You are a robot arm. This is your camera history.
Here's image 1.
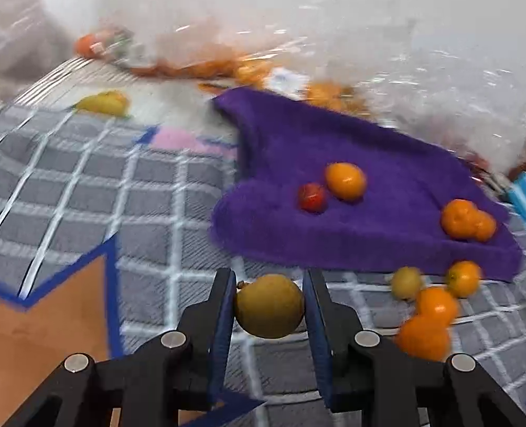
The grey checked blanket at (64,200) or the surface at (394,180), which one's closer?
grey checked blanket at (64,200)
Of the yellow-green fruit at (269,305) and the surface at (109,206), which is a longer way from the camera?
surface at (109,206)
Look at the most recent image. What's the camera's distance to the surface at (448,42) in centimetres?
46.6
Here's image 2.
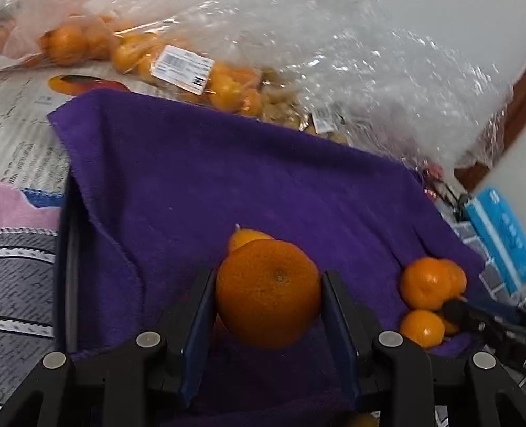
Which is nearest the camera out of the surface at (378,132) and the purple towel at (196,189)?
purple towel at (196,189)
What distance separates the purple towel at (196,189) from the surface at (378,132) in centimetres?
23.6
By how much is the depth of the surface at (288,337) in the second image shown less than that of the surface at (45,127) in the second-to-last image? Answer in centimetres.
12.9
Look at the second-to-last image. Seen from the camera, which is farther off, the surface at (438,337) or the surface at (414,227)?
surface at (414,227)
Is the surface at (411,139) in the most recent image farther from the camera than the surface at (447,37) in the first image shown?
no
